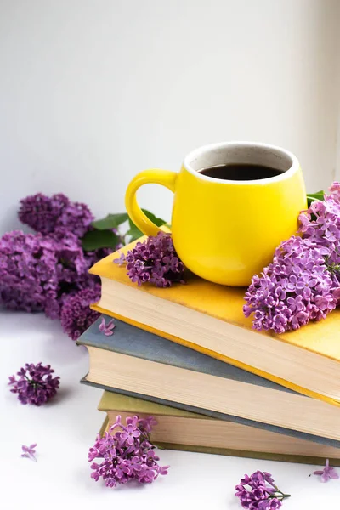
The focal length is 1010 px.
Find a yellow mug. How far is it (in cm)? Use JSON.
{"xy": [228, 210], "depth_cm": 67.1}
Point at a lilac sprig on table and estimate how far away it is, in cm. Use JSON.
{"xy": [126, 454], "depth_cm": 70.3}
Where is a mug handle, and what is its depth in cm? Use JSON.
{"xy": [133, 201], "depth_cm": 73.9}
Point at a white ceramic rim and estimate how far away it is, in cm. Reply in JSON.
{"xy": [246, 146], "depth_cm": 72.1}
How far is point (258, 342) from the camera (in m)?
0.67
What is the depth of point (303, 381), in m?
0.67
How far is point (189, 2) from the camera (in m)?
0.91
